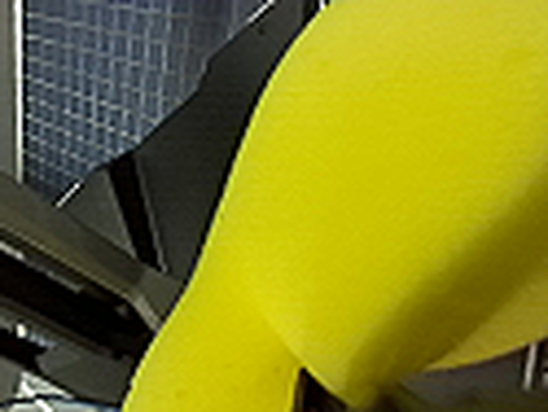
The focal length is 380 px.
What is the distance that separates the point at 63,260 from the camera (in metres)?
0.27

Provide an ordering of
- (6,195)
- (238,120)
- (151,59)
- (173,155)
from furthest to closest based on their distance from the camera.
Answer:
1. (151,59)
2. (173,155)
3. (238,120)
4. (6,195)

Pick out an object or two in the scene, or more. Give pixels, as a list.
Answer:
- bright yellow sponge [427,199]

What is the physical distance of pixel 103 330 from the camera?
11.26 inches

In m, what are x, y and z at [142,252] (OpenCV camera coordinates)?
(-0.170, 0.060, 0.493)

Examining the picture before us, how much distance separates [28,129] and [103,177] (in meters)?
0.75

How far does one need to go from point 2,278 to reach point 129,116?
0.66 metres

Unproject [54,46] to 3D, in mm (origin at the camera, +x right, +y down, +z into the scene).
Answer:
(-540, -394, 936)

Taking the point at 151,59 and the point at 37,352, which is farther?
the point at 151,59

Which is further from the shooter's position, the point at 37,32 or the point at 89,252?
the point at 37,32

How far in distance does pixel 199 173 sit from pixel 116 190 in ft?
0.43

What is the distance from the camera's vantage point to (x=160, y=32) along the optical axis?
0.76m

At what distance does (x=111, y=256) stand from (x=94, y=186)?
25.7 centimetres

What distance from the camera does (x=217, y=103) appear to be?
0.41m

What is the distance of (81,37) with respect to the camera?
878 millimetres

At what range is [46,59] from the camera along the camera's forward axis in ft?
3.16

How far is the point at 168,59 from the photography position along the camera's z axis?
756 mm

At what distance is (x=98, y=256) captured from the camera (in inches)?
11.30
